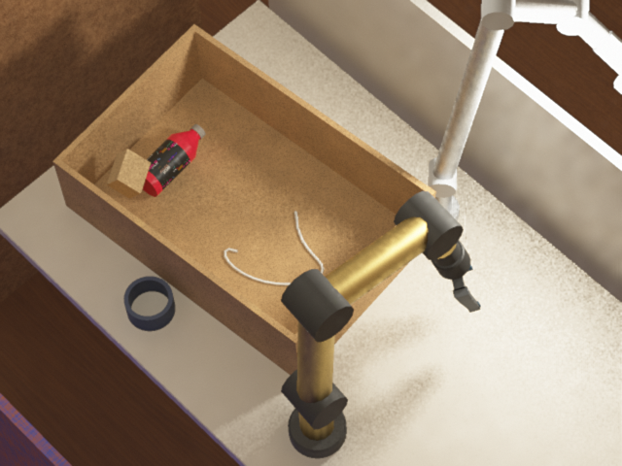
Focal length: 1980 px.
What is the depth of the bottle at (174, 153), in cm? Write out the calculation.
Physical size ≈ 16.4 cm
Edges: (143, 185), (200, 128)
Size in pixels = sqrt((200 - 143)^2 + (185 - 128)^2) = 81 px
Depth = focal length * physical size / size in pixels = 1980 * 16.4 / 81 = 400.9 cm
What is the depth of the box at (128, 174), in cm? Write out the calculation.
Physical size ≈ 8.2 cm
Edges: (122, 193), (135, 153)
Size in pixels = sqrt((135 - 122)^2 + (193 - 153)^2) = 42 px
Depth = focal length * physical size / size in pixels = 1980 * 8.2 / 42 = 386.6 cm
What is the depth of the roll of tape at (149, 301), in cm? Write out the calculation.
Physical size ≈ 10.4 cm
Edges: (143, 277), (156, 329)
Size in pixels = sqrt((156 - 143)^2 + (329 - 277)^2) = 54 px
Depth = focal length * physical size / size in pixels = 1980 * 10.4 / 54 = 381.3 cm
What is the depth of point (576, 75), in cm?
486.2
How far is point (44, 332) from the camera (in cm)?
458.0
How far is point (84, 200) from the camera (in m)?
3.766
